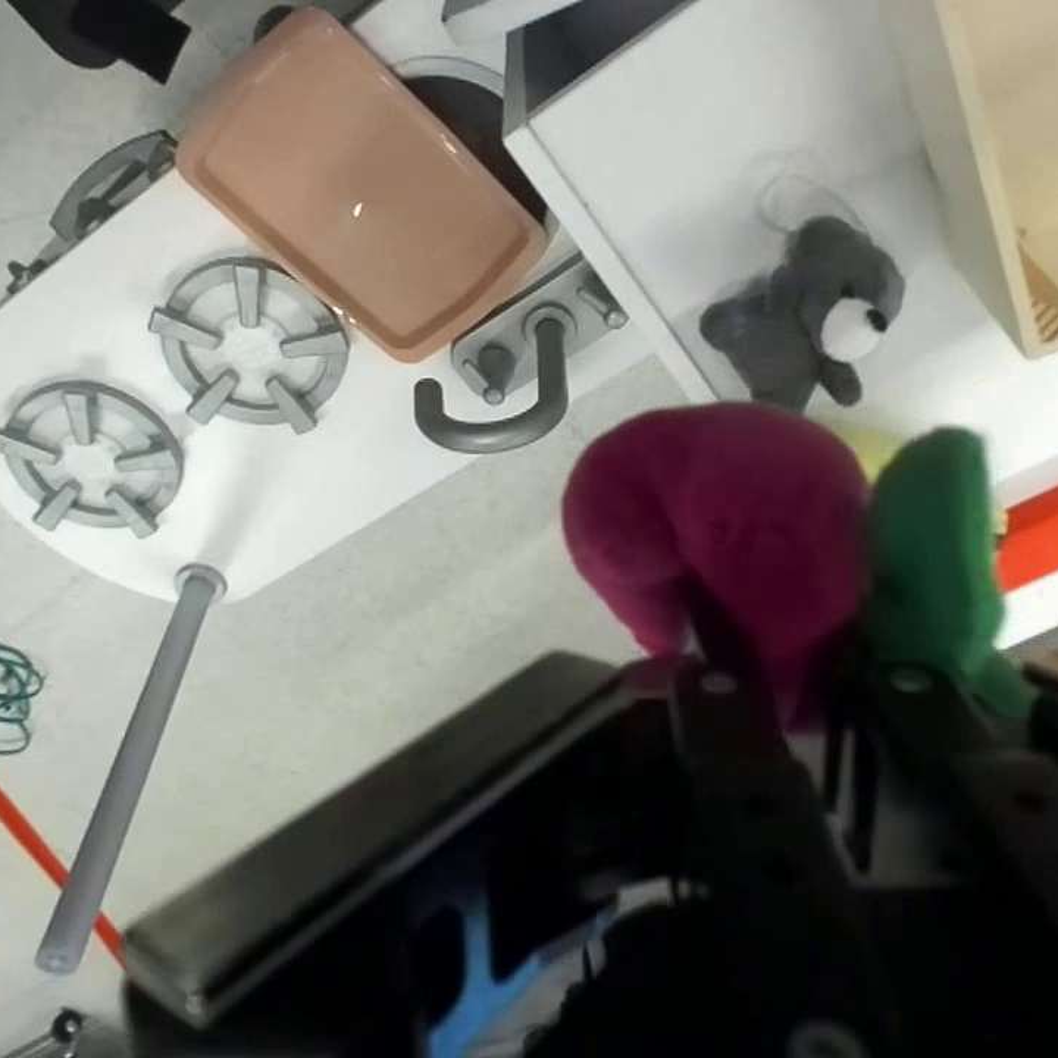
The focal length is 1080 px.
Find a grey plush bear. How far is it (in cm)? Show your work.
Pixel: (808, 312)
Opposite edges: (746, 386), (891, 257)
Span in the image = √((891 − 746)² + (386 − 257)²) = 194 px
Physical span ≈ 5.9 cm
Depth = focal length × physical span ÷ span in the image = 1080 × 5.9 ÷ 194 = 32.8 cm
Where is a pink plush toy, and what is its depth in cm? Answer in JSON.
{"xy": [750, 516], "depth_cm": 15.1}
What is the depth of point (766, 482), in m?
0.152
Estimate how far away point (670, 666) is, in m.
0.135
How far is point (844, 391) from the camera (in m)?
0.342
